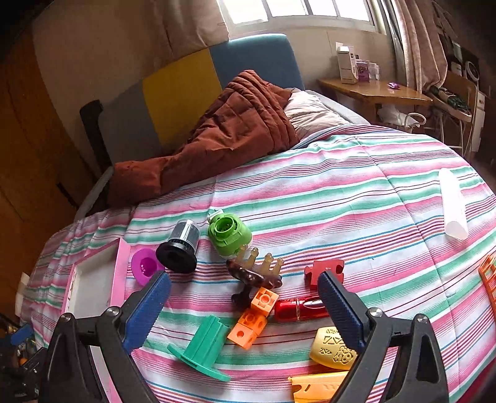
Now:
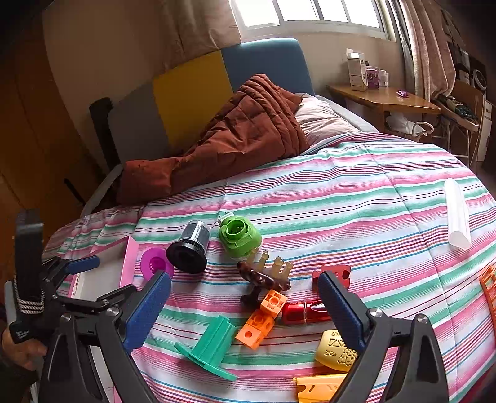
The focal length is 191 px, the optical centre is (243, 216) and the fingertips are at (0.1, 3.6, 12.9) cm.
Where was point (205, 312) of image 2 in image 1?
[197, 312]
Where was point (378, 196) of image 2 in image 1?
[371, 187]
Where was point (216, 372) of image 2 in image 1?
[209, 373]
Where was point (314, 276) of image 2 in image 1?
[306, 272]
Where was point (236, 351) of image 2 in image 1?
[229, 351]
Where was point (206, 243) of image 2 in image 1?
[196, 242]
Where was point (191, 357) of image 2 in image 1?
[183, 359]
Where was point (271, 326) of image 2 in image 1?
[264, 324]
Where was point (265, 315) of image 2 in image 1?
[257, 313]
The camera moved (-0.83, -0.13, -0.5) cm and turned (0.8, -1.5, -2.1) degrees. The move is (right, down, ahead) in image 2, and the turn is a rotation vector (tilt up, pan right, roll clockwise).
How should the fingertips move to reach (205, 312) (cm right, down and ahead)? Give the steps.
In image 1: (197, 312)
Lens distortion: too large to triangulate
Depth: about 21.2 cm
Right of the camera: about -4.7 cm
Down from the camera: about 12.0 cm
From the fingertips = (right, down, depth) - fingertips = (-4.7, 12.0, 21.2) - (0.1, 3.6, 12.9) = (-4.8, 8.4, 8.3) cm
Between the fingers? no
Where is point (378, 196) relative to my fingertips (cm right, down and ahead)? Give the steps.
In image 1: (371, 187)
Lens distortion: too large to triangulate
Depth: about 25.8 cm
Right of the camera: about 22.4 cm
Down from the camera: about -3.4 cm
From the fingertips = (right, down, depth) - fingertips = (22.4, -3.4, 25.8) - (0.1, 3.6, 12.9) = (22.3, -7.0, 12.9) cm
Between the fingers? no
